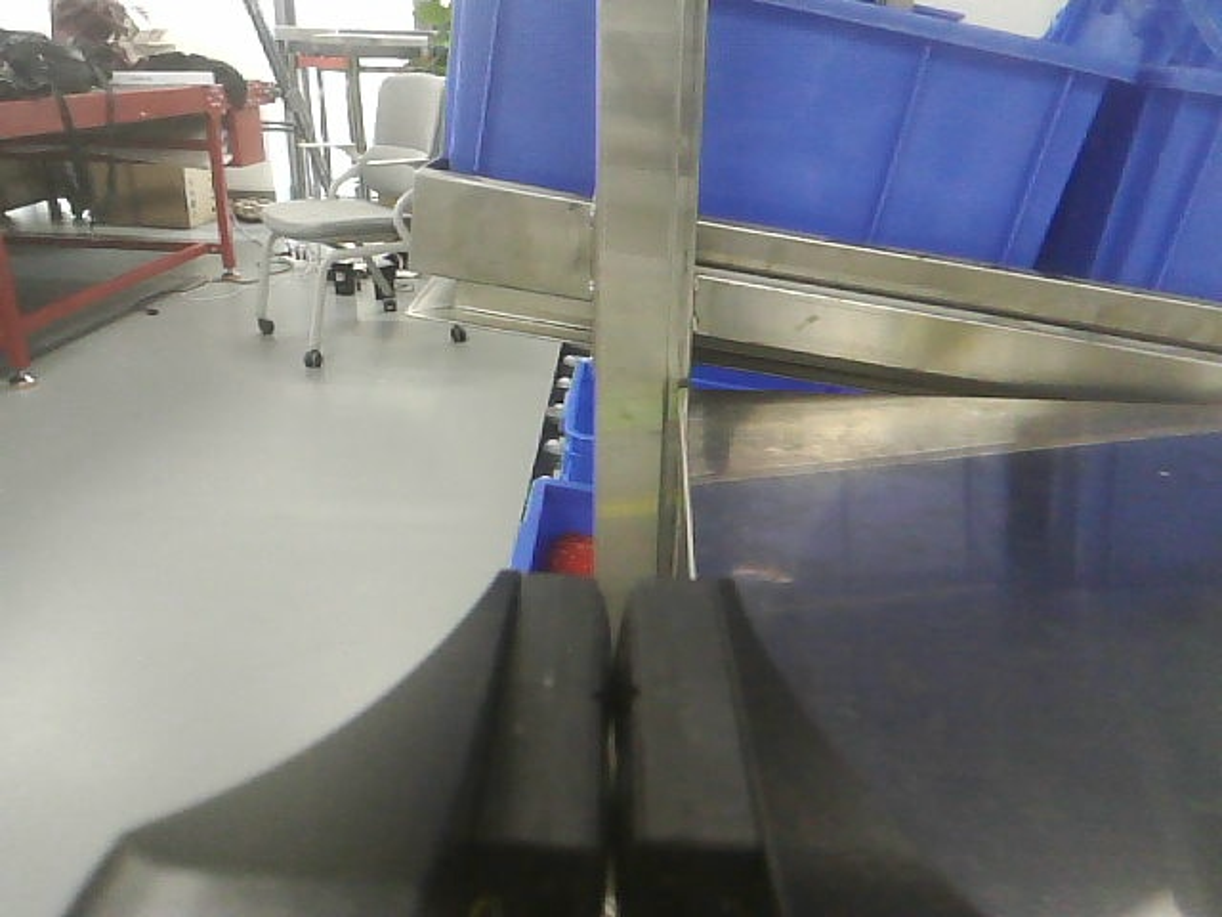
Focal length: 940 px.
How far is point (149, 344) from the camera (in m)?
2.985
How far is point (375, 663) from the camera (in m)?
1.522
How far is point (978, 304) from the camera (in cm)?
66.0
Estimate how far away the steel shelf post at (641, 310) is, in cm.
60.4
